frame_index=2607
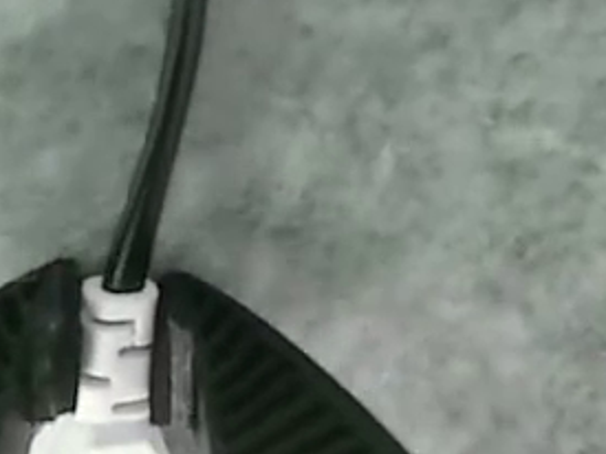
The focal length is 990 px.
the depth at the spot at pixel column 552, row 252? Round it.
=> about 0.12 m
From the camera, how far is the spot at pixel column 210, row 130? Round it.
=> about 0.11 m
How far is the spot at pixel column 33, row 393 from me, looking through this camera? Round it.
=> about 0.11 m
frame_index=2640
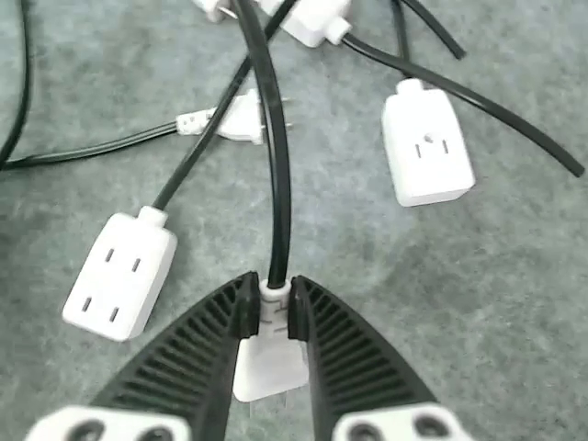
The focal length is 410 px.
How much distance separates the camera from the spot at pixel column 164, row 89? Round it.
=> about 0.20 m
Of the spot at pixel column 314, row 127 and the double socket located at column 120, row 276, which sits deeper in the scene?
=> the spot at pixel column 314, row 127
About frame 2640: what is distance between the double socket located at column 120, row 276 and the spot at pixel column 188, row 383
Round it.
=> about 0.10 m
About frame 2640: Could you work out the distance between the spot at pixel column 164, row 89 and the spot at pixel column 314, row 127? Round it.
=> about 0.08 m
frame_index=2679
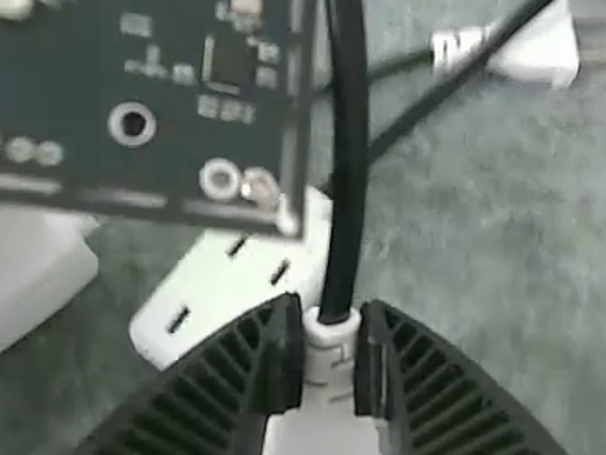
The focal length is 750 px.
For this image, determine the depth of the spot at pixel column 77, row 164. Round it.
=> about 0.08 m
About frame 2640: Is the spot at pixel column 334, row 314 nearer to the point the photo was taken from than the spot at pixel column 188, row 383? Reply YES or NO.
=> NO
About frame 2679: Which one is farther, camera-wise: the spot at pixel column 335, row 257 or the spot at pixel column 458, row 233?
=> the spot at pixel column 458, row 233
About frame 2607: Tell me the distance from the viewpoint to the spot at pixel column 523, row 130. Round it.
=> about 0.11 m
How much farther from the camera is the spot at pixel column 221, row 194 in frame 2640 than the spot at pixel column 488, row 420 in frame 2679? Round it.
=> 0.10 m
